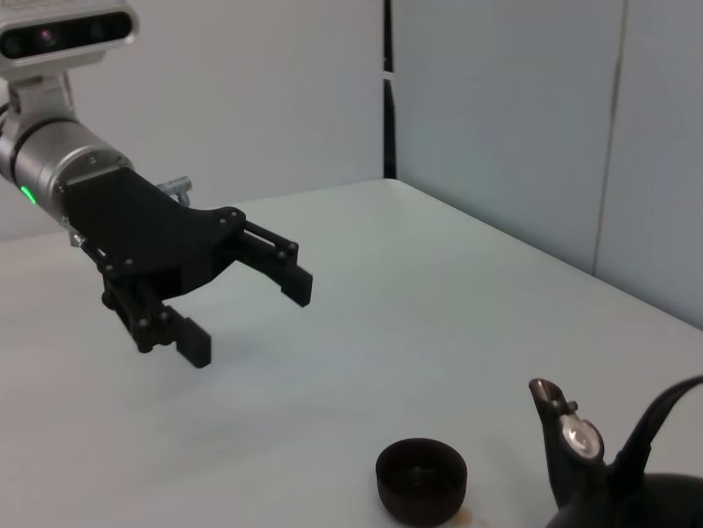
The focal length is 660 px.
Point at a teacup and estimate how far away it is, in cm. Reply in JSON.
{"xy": [422, 479], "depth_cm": 39.3}
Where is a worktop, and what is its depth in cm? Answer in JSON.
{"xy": [331, 363], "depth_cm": 52.4}
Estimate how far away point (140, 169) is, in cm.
80.7
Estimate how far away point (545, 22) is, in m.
0.658
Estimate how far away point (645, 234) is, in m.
0.612
